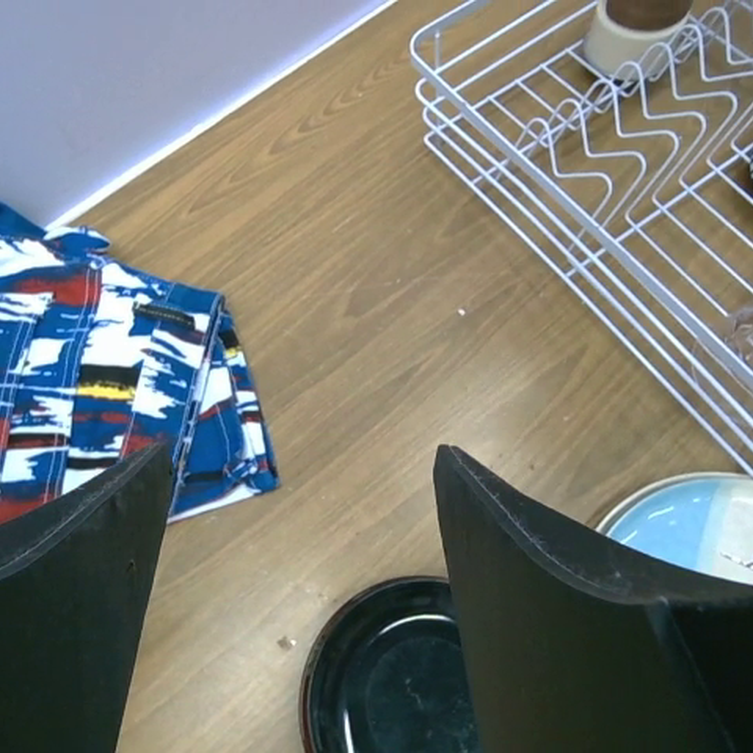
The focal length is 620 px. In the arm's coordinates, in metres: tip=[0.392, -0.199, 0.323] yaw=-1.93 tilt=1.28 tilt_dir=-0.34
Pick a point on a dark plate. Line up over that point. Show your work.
Dark plate: pixel (383, 678)
Going straight down, the gripper lands at: (351, 580)
Gap right in the picture ~ 0.020 m
Gap up in the picture ~ -0.061 m
Picture right, in the arm's axes = (cos(yaw), sin(yaw)) = (cos(-1.93), sin(-1.93)) = (-0.352, -0.936)
Picture up, in the arm's axes = (-sin(yaw), cos(yaw)) = (0.936, -0.352)
Move = gap right * picture right + gap up * picture up = 0.020 * (-0.352, -0.936) + (-0.061) * (0.936, -0.352) = (-0.064, 0.003) m
New position = tip + move = (0.392, -0.199) + (-0.064, 0.003) = (0.328, -0.196) m
Distance to move = sqrt((-0.064)**2 + 0.003**2) = 0.064 m
Lined up before the move (within 0.02 m)? 0.064 >= 0.02, so no
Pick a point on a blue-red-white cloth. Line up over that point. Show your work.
Blue-red-white cloth: pixel (32, 360)
Going straight down, the gripper lands at: (351, 580)
Gap right in the picture ~ -0.224 m
Gap up in the picture ~ 0.148 m
Picture right, in the arm's axes = (cos(yaw), sin(yaw)) = (cos(-1.93), sin(-1.93)) = (-0.352, -0.936)
Picture up, in the arm's axes = (-sin(yaw), cos(yaw)) = (0.936, -0.352)
Move = gap right * picture right + gap up * picture up = -0.224 * (-0.352, -0.936) + 0.148 * (0.936, -0.352) = (0.217, 0.158) m
New position = tip + move = (0.392, -0.199) + (0.217, 0.158) = (0.609, -0.041) m
Distance to move = sqrt(0.217**2 + 0.158**2) = 0.268 m
Lined up before the move (within 0.02 m)? 0.268 >= 0.02, so no
